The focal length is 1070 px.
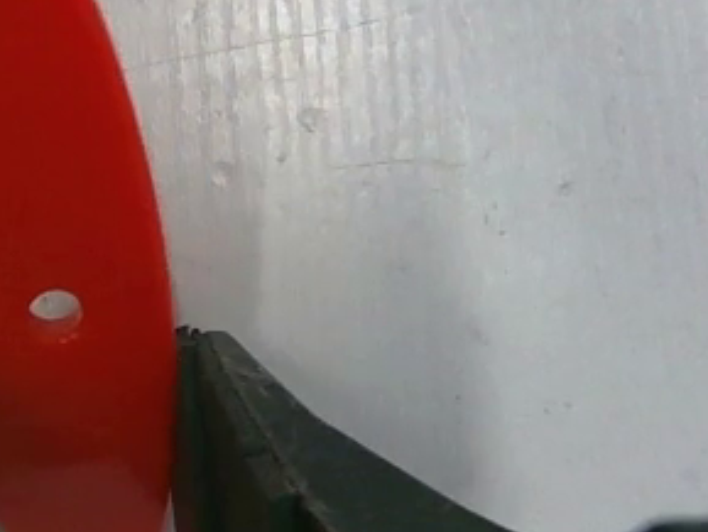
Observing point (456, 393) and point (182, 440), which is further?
point (456, 393)

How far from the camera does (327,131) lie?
0.153 meters

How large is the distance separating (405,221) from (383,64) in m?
0.022

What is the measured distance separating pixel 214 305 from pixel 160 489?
0.097ft

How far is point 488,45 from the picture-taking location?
154 millimetres

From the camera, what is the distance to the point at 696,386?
0.158m

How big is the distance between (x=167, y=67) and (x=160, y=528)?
64mm

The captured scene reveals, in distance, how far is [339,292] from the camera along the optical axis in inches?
6.04

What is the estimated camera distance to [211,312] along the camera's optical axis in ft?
0.498

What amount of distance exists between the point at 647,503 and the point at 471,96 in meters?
0.060

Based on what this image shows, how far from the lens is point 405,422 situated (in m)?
0.155

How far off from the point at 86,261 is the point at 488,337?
0.061m

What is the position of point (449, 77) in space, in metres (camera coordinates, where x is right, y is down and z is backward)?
(0.012, -0.026, -0.154)

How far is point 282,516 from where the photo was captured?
0.083 meters

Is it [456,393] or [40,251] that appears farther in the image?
[456,393]

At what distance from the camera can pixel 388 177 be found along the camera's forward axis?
0.154 metres

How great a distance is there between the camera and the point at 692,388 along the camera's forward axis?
0.158 m

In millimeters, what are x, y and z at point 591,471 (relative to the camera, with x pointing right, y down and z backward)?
(31, 28, -157)

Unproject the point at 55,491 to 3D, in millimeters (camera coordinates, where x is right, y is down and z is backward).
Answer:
(-37, 28, -129)

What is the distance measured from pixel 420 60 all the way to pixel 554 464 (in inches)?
2.29
